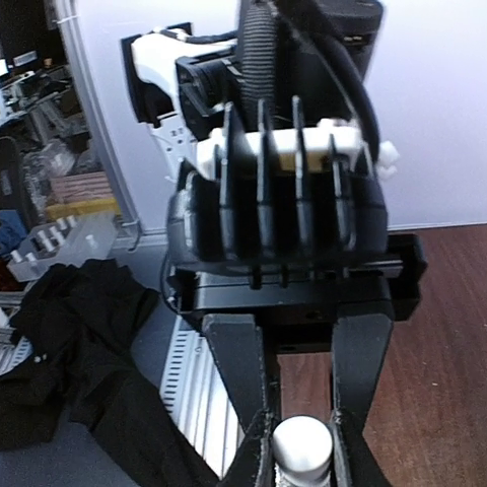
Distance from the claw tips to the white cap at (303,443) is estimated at 1.7 cm.
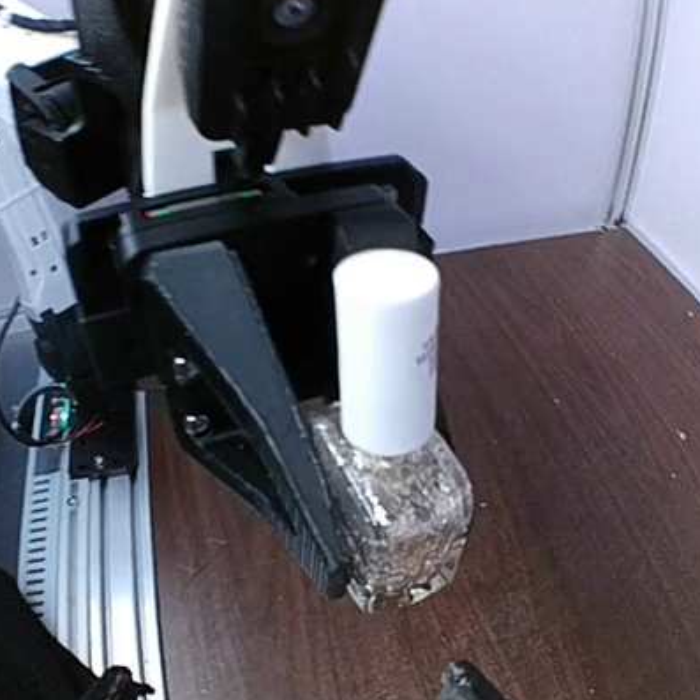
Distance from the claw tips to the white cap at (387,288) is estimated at 6.9 cm.
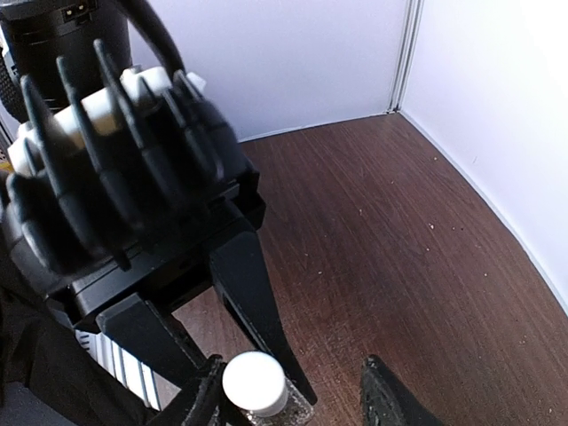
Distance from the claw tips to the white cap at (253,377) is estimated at 2.9 cm.
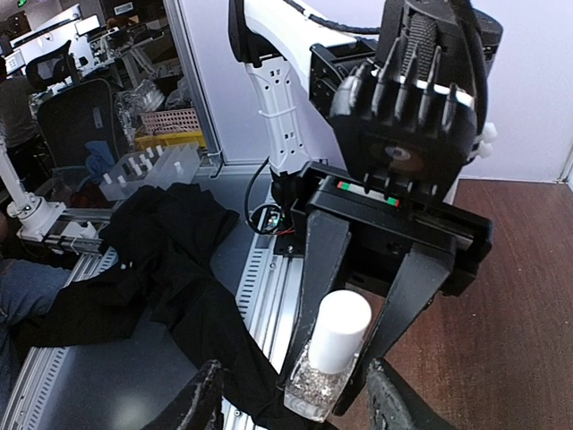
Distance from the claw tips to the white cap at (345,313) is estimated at 3.0 cm.
